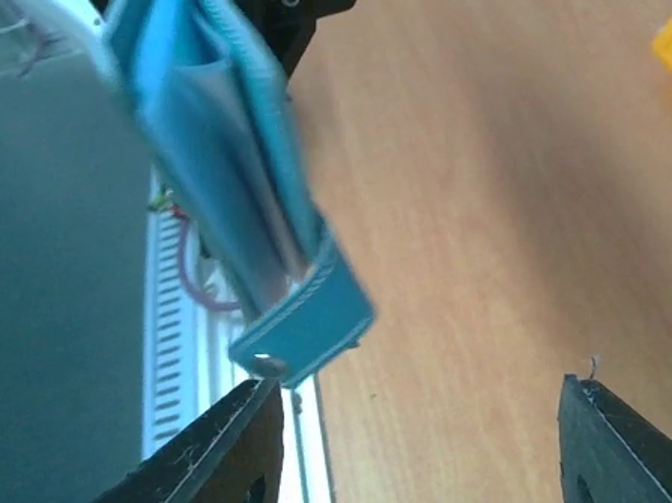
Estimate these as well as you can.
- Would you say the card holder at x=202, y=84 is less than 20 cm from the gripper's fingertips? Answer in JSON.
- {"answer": true}
